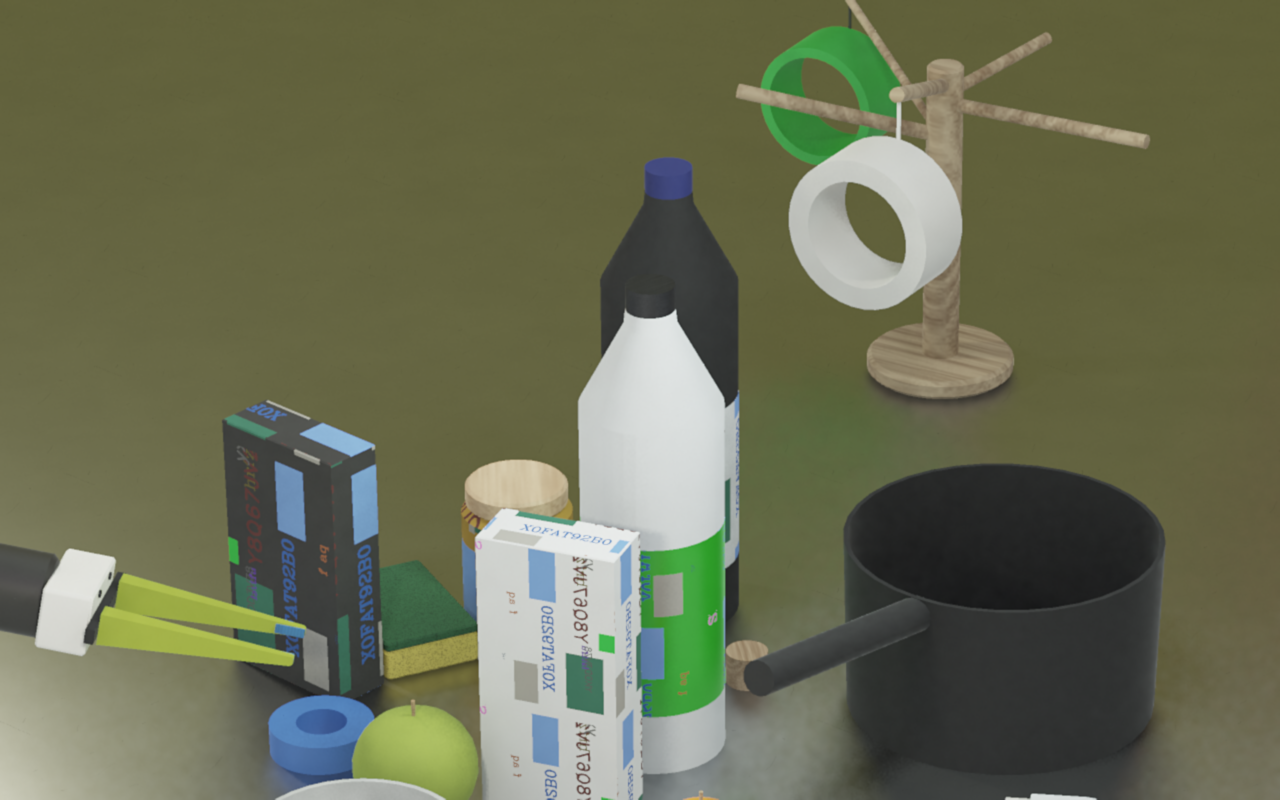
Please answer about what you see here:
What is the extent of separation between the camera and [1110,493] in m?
3.073

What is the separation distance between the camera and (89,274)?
365.7 cm

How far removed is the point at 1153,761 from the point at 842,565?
31.8 cm

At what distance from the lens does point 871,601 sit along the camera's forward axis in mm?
2974

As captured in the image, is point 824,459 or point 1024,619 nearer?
point 1024,619

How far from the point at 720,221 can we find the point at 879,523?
0.696 meters

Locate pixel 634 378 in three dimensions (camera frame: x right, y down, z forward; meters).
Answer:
(-0.003, -0.013, 2.883)

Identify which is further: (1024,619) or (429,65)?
(429,65)

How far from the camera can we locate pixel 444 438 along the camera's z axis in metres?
3.402

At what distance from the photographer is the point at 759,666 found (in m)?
2.812

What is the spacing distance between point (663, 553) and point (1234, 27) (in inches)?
52.34

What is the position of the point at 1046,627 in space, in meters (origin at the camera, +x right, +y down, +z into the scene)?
(0.246, 0.137, 2.931)

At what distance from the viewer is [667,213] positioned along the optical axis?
3.041 metres

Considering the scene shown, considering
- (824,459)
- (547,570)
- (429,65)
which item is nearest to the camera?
(547,570)

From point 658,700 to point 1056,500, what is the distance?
12.40 inches

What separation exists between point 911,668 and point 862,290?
36.3cm

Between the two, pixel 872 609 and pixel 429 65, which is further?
pixel 429 65

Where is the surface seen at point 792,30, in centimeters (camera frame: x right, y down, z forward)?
(12.8, -31.1, 408.9)

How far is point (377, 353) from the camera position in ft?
11.573

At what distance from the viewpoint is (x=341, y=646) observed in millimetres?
3044

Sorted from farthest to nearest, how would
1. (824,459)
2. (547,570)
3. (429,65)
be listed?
1. (429,65)
2. (824,459)
3. (547,570)

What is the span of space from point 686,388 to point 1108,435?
0.590m

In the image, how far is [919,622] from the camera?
293.1cm
